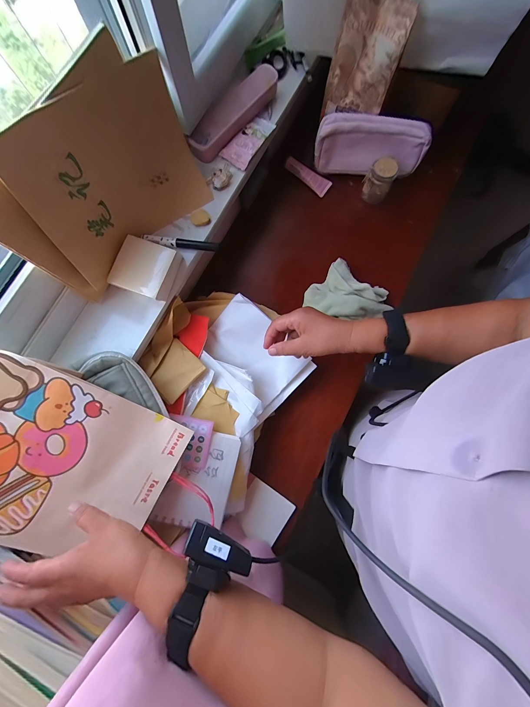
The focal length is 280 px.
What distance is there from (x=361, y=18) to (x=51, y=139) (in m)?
0.50

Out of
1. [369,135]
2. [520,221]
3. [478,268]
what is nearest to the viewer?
[369,135]

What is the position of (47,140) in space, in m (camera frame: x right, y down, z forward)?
(-0.227, -0.222, 0.289)

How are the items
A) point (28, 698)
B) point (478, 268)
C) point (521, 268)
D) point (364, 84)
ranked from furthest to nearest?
1. point (478, 268)
2. point (521, 268)
3. point (364, 84)
4. point (28, 698)

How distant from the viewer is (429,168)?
2.933ft

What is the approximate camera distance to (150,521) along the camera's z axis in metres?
0.42

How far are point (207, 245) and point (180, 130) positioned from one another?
17.4 centimetres

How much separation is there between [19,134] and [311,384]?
494 mm

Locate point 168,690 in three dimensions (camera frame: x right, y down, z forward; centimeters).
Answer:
(-7.8, 27.1, 22.3)

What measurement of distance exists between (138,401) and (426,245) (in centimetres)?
150.7

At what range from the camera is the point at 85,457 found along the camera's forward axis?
0.36 metres

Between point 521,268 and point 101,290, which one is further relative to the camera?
point 521,268

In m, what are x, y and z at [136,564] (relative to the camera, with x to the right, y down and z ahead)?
(-0.127, 0.208, 0.274)

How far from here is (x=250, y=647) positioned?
239 millimetres

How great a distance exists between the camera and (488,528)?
16.1 centimetres

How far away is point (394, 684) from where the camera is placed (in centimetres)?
21.8

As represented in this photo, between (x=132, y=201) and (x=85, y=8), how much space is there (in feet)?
0.67

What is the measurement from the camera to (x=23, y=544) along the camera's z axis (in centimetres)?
33.6

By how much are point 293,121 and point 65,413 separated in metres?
0.64

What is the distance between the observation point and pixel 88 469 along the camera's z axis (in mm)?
361

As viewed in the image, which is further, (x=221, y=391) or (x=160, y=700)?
(x=221, y=391)

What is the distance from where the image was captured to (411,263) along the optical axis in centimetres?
148.4

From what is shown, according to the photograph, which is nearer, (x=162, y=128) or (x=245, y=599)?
(x=245, y=599)
